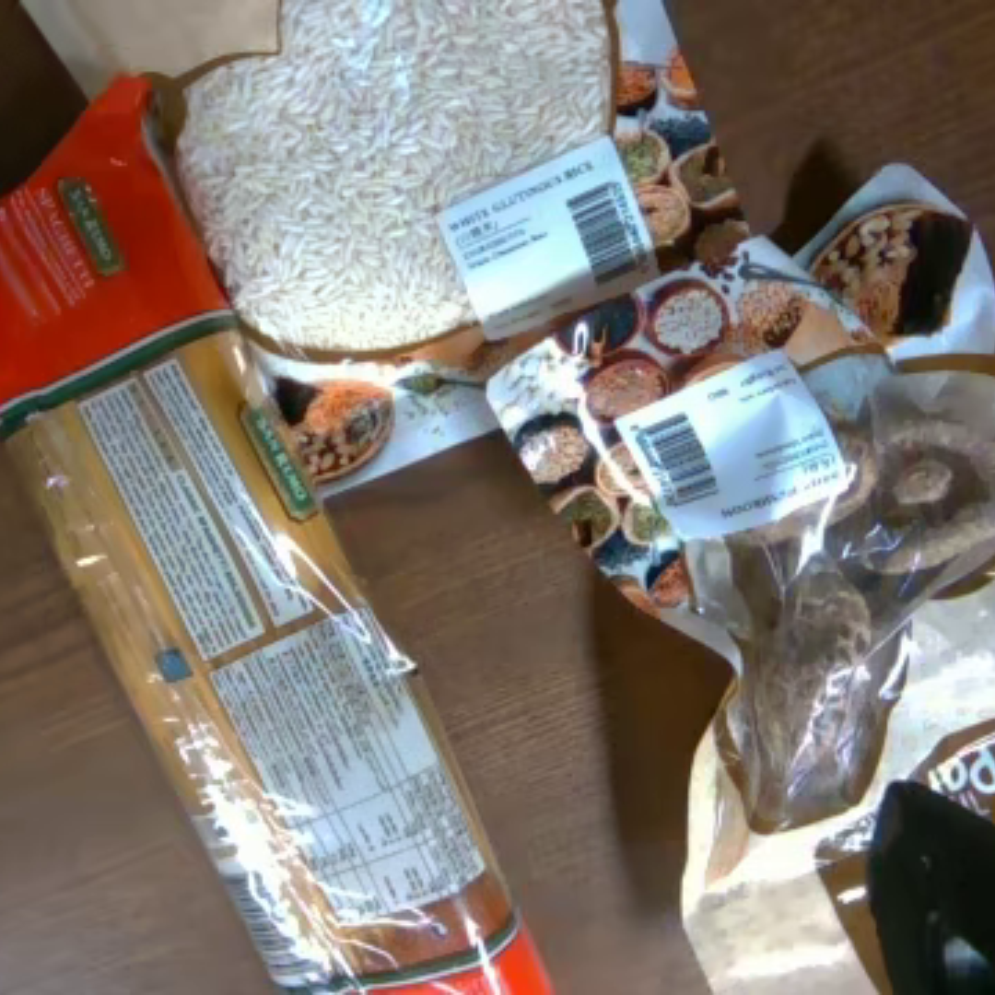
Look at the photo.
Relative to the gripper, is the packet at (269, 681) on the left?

yes

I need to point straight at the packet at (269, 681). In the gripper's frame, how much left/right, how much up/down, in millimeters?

43 to the left, 72 down

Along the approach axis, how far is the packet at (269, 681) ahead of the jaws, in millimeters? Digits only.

123

